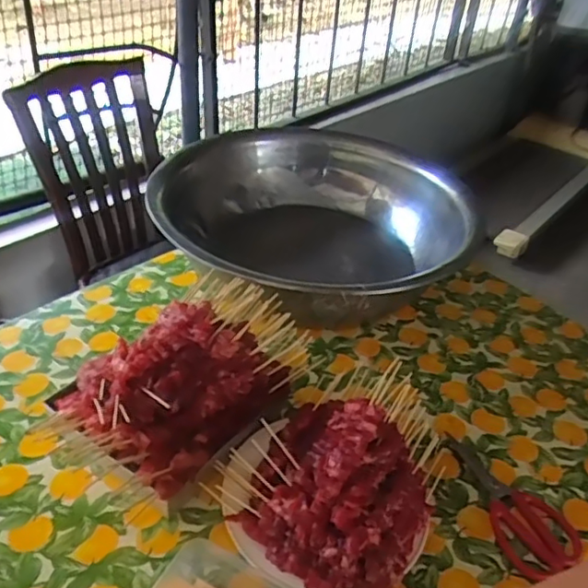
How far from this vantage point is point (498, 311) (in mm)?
1128

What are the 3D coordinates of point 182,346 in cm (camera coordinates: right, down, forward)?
(-14.3, 6.8, 75.8)

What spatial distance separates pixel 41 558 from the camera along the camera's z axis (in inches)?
26.08

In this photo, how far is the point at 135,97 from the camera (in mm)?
1586

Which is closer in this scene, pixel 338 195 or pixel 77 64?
pixel 338 195

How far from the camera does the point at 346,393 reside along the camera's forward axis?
884 mm

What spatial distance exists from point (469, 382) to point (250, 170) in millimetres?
649

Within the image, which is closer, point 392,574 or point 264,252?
point 392,574

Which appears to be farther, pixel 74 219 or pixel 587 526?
pixel 74 219

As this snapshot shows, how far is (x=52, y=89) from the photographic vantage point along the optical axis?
1408 millimetres

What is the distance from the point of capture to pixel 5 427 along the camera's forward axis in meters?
0.804

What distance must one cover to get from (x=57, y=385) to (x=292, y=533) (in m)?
0.431

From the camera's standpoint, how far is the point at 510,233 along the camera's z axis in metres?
2.689

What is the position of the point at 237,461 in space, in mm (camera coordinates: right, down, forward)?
(-70, 207, 728)

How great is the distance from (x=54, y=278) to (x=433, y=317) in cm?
104.0

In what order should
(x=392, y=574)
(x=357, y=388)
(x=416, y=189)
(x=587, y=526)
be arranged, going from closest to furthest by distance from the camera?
(x=392, y=574) → (x=587, y=526) → (x=357, y=388) → (x=416, y=189)

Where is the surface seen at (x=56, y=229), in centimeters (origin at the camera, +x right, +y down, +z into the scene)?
(-61.2, -16.5, 152.1)

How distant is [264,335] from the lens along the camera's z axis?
898 millimetres

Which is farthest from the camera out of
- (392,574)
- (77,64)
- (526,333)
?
(77,64)

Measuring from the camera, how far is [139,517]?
2.320 feet

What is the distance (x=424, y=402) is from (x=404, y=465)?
0.726ft

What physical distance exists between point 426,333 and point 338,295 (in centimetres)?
26.1

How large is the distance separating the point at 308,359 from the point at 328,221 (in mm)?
506
